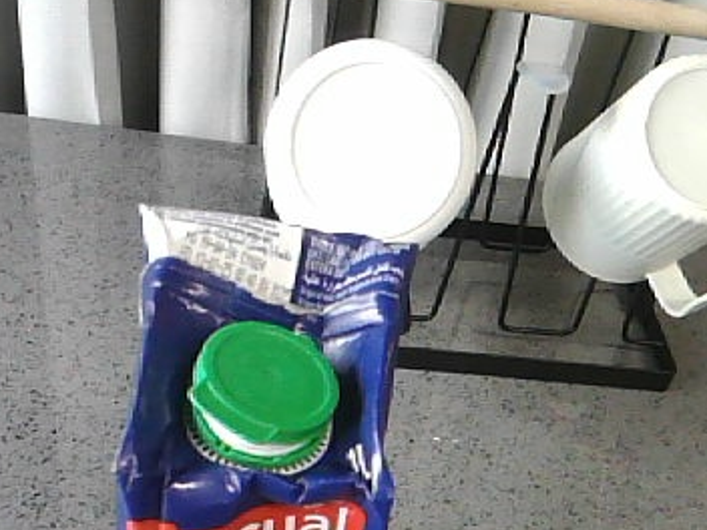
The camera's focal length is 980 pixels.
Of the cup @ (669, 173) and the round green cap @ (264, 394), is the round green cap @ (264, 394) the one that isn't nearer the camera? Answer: no
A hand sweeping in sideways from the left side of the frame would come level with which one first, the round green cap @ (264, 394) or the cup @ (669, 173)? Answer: the round green cap
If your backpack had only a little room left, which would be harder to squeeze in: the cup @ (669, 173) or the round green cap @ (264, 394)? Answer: the cup
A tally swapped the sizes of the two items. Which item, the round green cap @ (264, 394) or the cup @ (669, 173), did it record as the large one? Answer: the round green cap
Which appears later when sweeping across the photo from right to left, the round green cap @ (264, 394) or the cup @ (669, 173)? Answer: the round green cap
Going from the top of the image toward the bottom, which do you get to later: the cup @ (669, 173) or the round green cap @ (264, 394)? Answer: the round green cap
